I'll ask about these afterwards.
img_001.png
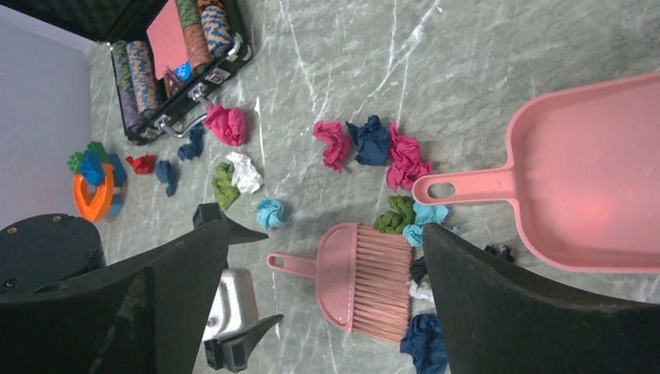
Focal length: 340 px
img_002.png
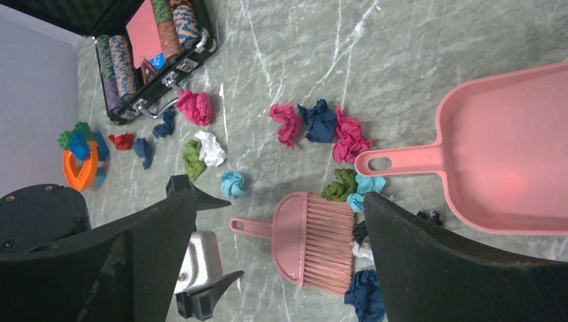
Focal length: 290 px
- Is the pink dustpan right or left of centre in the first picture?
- right
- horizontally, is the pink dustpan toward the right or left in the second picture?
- right
